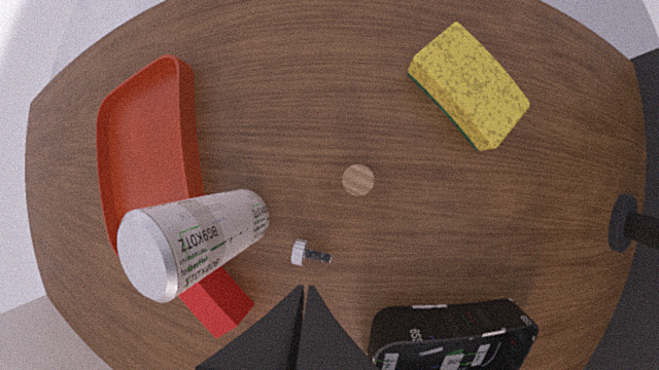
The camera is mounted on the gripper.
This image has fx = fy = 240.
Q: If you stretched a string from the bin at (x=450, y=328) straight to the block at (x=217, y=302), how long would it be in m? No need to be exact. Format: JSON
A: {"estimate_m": 0.22}
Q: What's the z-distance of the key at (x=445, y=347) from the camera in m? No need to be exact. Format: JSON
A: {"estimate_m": 0.20}
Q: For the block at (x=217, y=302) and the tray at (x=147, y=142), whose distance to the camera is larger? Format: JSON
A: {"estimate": "tray"}
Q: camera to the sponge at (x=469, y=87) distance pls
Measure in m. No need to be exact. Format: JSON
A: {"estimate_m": 0.15}
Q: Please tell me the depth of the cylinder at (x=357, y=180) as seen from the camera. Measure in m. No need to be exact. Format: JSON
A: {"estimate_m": 0.17}
